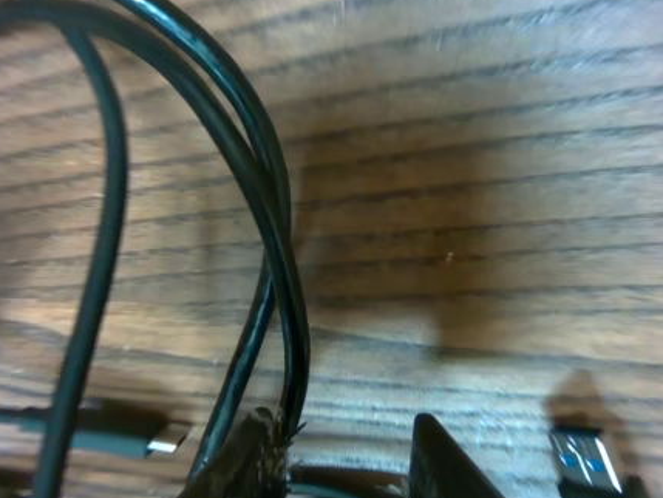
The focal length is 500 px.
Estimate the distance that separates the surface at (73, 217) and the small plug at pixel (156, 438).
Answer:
60 mm
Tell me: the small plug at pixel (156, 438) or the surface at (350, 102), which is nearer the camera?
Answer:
The surface at (350, 102)
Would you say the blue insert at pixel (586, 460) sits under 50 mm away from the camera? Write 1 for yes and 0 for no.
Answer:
0
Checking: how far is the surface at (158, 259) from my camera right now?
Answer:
121 mm
